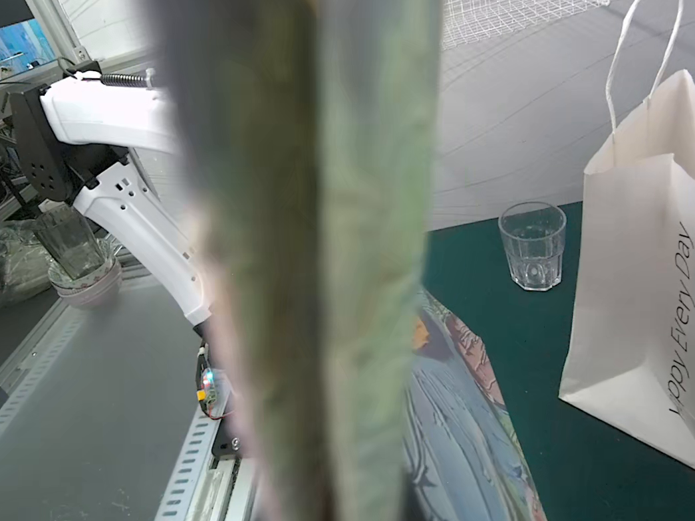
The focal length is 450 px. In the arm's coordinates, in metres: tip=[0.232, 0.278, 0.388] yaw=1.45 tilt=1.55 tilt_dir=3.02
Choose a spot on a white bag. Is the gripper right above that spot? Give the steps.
White bag: at (672, 308)
Spot straight below the gripper: below the picture
Gap right in the picture ≈ 0.235 m
Gap up in the picture ≈ 0.229 m
Picture right, in the arm's axes = (cos(yaw), sin(yaw)) = (cos(1.45), sin(1.45)) = (0.121, 0.993)
Picture up, in the arm's axes = (-sin(yaw), cos(yaw)) = (-0.993, 0.121)
Move = gap right * picture right + gap up * picture up = 0.235 * (0.121, 0.993) + 0.229 * (-0.993, 0.121) = (-0.199, 0.261) m
Target = tip + move = (0.232, 0.278) + (-0.199, 0.261) = (0.033, 0.539) m
Length of the move = sqrt((-0.199)^2 + 0.261^2) = 0.328 m
Lined up (within 0.02 m)? 0.328 >= 0.02, so no
